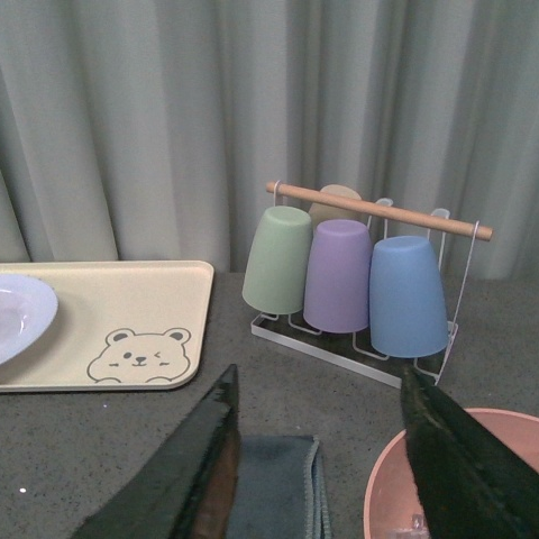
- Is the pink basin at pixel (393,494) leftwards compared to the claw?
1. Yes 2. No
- 2. No
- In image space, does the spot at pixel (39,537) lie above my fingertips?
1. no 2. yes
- 1. no
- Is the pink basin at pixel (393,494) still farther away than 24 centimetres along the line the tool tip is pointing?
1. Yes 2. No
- 2. No
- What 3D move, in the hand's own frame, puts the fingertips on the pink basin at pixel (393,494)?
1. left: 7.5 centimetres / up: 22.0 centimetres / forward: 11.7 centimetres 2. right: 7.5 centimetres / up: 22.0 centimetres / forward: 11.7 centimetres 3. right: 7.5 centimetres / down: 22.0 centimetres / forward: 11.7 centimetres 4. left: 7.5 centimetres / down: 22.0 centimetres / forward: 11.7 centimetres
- 3. right: 7.5 centimetres / down: 22.0 centimetres / forward: 11.7 centimetres
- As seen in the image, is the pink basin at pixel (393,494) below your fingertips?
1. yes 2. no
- 1. yes
